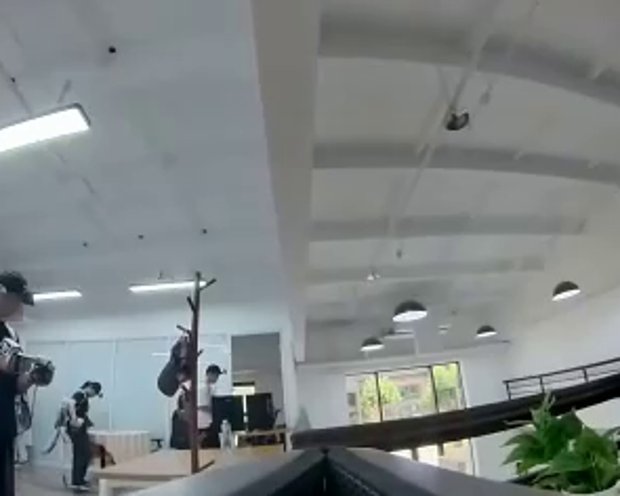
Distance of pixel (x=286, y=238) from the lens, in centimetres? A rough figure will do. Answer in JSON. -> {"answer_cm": 219}
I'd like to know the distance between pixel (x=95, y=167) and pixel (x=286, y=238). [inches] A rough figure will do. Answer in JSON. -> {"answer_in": 111}
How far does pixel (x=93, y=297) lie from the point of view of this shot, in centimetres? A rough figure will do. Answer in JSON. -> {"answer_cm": 574}
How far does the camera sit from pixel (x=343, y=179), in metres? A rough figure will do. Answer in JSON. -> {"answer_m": 4.13}
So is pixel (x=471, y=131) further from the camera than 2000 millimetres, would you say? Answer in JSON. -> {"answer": true}
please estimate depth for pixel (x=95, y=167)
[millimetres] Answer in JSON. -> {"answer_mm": 3399}
